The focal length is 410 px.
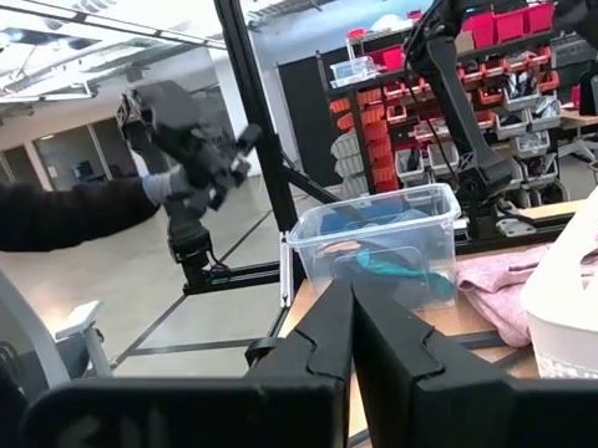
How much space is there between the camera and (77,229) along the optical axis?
22.08 inches

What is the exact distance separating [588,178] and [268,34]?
3873 millimetres

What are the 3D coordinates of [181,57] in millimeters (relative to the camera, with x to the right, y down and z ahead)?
(-1544, -2185, 5305)

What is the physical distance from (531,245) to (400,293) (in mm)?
286

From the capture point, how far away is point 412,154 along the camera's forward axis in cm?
237.1

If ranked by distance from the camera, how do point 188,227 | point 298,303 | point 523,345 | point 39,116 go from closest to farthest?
point 523,345 → point 298,303 → point 188,227 → point 39,116

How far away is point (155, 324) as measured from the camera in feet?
9.247

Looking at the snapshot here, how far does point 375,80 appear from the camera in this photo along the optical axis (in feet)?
7.919

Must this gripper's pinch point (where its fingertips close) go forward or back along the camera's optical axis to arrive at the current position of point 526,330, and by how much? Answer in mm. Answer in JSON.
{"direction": "forward", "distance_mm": 320}

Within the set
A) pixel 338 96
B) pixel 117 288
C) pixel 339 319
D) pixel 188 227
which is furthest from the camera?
pixel 117 288

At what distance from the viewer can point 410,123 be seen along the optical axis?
2305 mm

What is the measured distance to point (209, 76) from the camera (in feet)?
17.696

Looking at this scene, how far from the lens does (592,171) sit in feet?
10.531

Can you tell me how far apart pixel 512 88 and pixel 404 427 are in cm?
236.6

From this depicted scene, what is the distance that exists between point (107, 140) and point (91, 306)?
450.7 centimetres

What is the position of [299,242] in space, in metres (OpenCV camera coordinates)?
(0.001, 0.027, 0.598)

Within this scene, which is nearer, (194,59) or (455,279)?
(455,279)

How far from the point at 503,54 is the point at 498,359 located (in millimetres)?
2048

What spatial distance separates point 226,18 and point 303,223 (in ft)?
1.244

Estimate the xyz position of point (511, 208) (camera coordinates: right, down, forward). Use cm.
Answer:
(41.8, -3.1, 77.8)

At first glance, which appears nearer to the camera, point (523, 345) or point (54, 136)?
point (523, 345)

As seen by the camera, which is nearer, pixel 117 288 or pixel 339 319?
pixel 339 319

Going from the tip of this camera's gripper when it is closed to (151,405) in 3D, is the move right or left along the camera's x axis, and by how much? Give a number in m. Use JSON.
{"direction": "left", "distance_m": 0.026}

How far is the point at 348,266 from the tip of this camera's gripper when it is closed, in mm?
500

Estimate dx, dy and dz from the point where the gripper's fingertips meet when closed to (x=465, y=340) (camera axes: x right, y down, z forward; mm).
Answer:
(199, 129, 397)

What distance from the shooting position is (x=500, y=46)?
6.558 ft

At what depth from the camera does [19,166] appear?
202.96 inches
